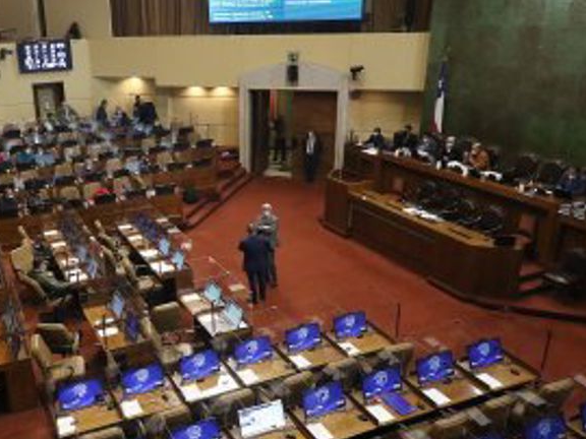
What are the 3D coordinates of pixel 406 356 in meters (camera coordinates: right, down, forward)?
(1.26, 1.59, 7.59)

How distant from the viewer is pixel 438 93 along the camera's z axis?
16619mm

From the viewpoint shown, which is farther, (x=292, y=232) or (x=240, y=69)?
(x=240, y=69)

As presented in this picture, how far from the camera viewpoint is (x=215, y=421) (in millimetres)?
5939

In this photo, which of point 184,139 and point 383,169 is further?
point 184,139

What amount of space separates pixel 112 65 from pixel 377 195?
11.5m

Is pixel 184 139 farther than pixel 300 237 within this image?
Yes

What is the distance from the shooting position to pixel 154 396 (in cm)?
662

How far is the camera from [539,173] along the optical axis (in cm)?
1406

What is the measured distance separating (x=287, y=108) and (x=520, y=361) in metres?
13.9

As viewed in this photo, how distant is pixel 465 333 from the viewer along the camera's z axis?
10.0 meters

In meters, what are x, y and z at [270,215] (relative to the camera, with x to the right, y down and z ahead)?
(-0.44, -0.05, 11.10)

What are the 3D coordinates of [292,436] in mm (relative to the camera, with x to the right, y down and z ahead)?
(-25, 2120, 6189)

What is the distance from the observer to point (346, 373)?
7.08m

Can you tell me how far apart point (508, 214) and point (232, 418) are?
792cm

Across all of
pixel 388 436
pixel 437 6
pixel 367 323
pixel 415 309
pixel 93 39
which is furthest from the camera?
pixel 93 39

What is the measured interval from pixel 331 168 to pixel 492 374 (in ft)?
41.3

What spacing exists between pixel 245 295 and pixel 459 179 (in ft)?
17.2

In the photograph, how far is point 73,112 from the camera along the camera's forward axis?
68.2 feet

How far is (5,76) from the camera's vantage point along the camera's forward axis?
1951 cm

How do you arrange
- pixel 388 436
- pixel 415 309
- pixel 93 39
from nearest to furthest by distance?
pixel 388 436
pixel 415 309
pixel 93 39

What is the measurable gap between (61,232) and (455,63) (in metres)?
10.5

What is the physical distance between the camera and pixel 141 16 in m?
20.8
